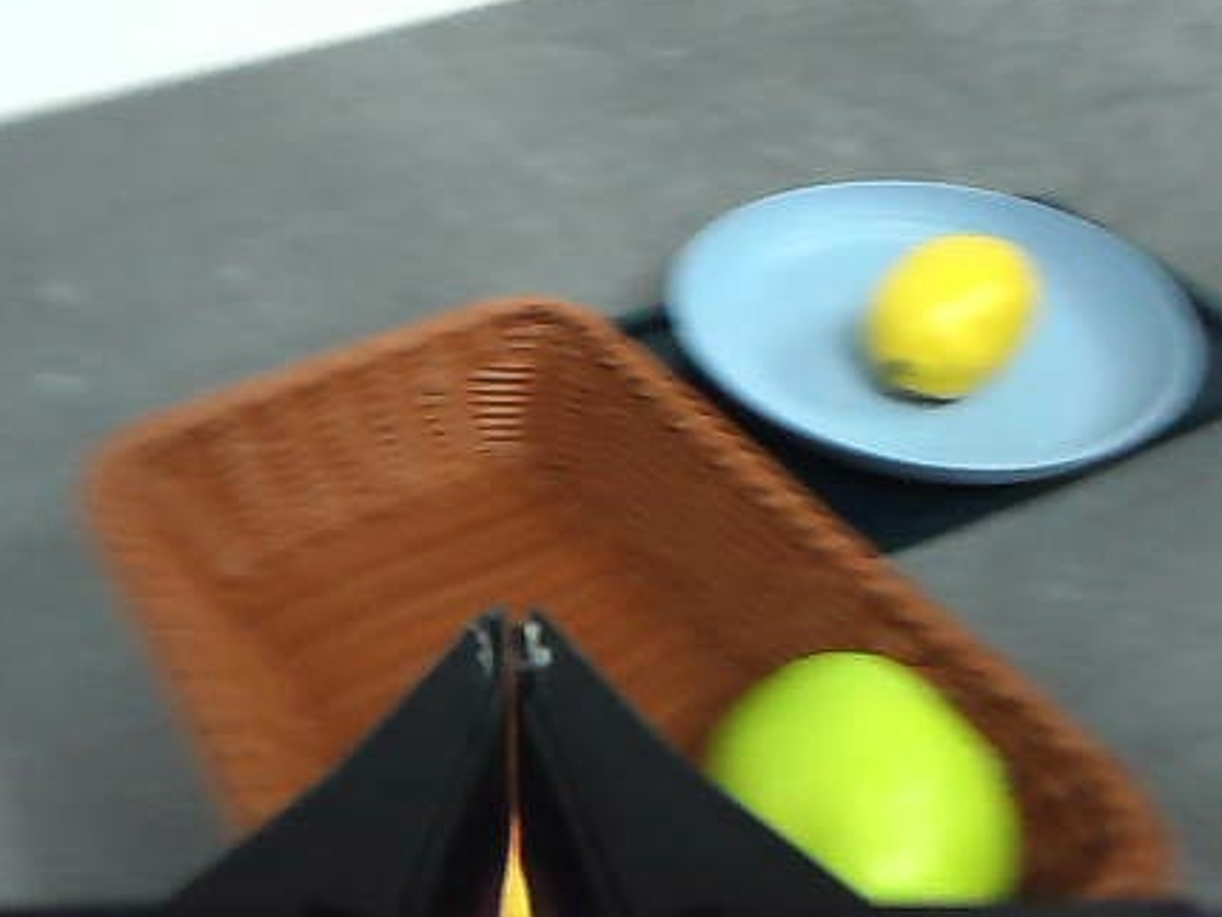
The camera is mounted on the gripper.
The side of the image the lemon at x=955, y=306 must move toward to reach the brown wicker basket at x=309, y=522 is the left.
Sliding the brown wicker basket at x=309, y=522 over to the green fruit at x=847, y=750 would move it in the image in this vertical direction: down.
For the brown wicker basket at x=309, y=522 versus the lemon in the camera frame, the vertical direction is down.
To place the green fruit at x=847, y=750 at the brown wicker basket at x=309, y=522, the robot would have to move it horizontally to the left in the image.
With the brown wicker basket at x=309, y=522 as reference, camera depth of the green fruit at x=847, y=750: closer.
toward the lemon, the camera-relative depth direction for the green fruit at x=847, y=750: farther
